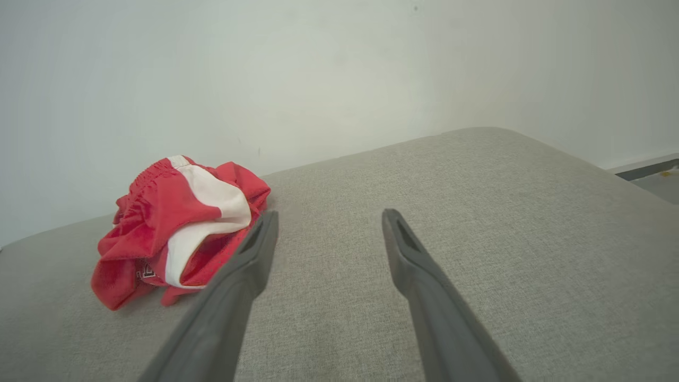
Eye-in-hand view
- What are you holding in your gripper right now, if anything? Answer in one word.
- Nothing
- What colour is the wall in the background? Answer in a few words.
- Pale white
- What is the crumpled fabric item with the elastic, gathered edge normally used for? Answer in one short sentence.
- It looks like a piece of clothing, which is normally worn on the body.
- which of the spot at pixel column 82, row 70 and the garment located at column 175, row 233 does the camera see from farther away
Reply in plain English.
- The spot at pixel column 82, row 70.
